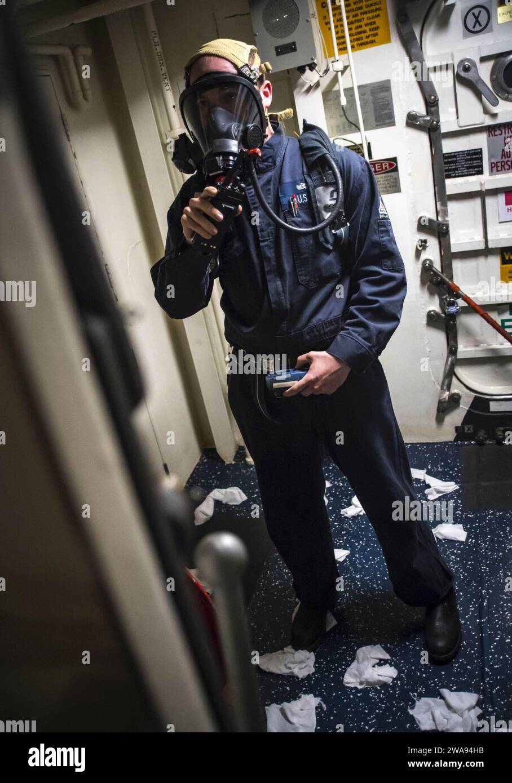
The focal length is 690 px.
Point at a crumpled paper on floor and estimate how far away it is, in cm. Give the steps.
Pixel: (448, 712)
Edges: (410, 713), (481, 711)
Size in the image = sqrt((481 - 410)**2 + (713 - 711)**2) = 71 px
Physical size ~ 21.9 cm
Distance from the camera = focal length * physical size / size in the image = 690 * 21.9 / 71 = 212.8 cm
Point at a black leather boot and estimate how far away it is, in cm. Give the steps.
Pixel: (443, 630)
Edges: (440, 662), (451, 588)
Size in the image = sqrt((451 - 440)**2 + (662 - 588)**2) = 75 px
Physical size ~ 25.4 cm
Distance from the camera = focal length * physical size / size in the image = 690 * 25.4 / 75 = 233.7 cm
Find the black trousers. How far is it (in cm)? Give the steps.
Pixel: (365, 469)
Edges: (252, 375), (414, 605)
Size in the image = sqrt((414 - 252)**2 + (605 - 375)**2) = 281 px
Physical size ~ 93.7 cm
Distance from the camera = focal length * physical size / size in the image = 690 * 93.7 / 281 = 230.1 cm
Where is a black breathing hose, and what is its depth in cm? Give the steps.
Pixel: (294, 227)
Edges: (258, 200), (343, 201)
Size in the image = sqrt((343 - 258)**2 + (201 - 200)**2) = 85 px
Physical size ~ 25.0 cm
Distance from the camera = focal length * physical size / size in the image = 690 * 25.0 / 85 = 202.9 cm
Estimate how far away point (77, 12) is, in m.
2.46
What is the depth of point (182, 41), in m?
3.03
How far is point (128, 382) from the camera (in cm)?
97.5
